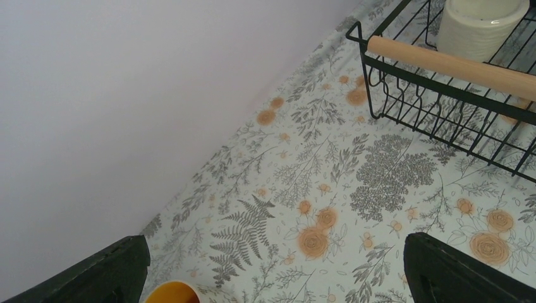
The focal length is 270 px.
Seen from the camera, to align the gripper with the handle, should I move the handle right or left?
left
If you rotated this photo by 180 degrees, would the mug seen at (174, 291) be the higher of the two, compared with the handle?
yes
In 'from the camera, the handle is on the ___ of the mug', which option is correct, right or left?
right
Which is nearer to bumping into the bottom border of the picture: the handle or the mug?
the mug
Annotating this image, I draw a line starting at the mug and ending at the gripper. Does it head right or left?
right
